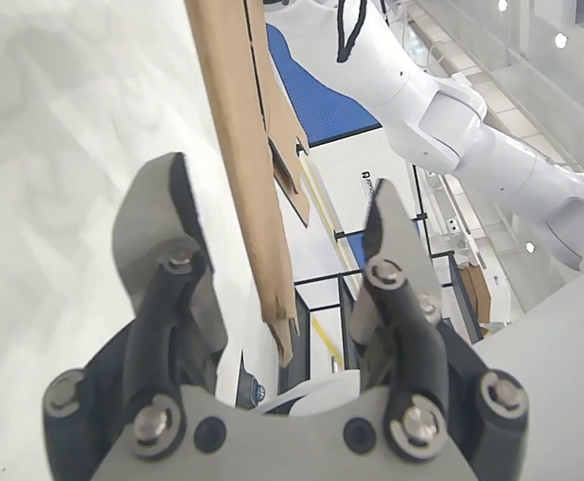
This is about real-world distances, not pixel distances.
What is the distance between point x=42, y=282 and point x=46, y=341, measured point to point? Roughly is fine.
The direct distance between point x=42, y=282 and point x=46, y=341 works out to 35 millimetres.

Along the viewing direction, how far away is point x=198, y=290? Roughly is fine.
The camera sees point x=198, y=290 at a depth of 94 millimetres.

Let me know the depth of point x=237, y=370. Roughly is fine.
Judging by eye, point x=237, y=370 is 453 millimetres from the camera.

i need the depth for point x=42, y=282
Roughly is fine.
The camera sees point x=42, y=282 at a depth of 215 millimetres.

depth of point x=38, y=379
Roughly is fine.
Along the camera's viewing axis, point x=38, y=379 is 205 millimetres out.

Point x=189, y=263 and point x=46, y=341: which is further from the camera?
Of point x=189, y=263 and point x=46, y=341, the one sitting further away is point x=46, y=341.

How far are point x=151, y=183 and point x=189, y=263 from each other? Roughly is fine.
The direct distance between point x=151, y=183 and point x=189, y=263 works out to 30 millimetres.

